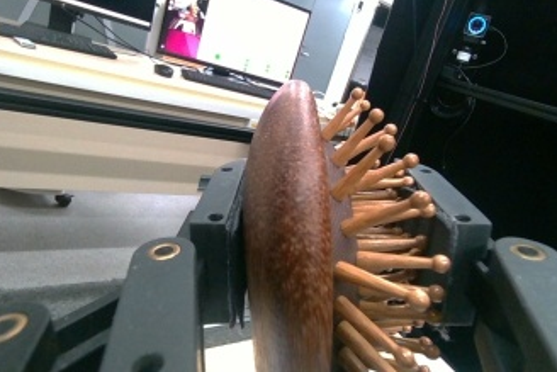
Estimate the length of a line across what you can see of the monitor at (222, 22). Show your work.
Real size ≈ 60.0 cm
Endpoints: (166, 7), (300, 43)
Size in the image = √((300 - 166)² + (43 - 7)²) = 139 px
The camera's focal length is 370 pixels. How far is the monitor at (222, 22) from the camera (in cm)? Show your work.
Depth = focal length · real size / size in the image = 370 · 60.0 / 139 = 159.7 cm
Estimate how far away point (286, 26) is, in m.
1.647
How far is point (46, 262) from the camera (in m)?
1.319
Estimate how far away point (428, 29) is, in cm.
123.1
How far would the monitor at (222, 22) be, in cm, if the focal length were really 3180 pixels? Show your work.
Depth = focal length · real size / size in the image = 3180 · 60.0 / 139 = 1372.7 cm
